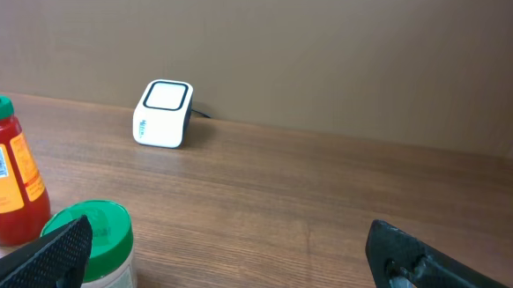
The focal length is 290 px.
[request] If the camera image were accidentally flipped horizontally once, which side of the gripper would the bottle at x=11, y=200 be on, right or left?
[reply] Right
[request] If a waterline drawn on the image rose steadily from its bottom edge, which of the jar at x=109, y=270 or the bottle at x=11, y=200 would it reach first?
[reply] The jar
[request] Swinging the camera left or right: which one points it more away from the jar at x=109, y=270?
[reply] Right
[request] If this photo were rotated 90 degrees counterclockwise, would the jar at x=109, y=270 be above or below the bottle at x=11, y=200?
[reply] Above
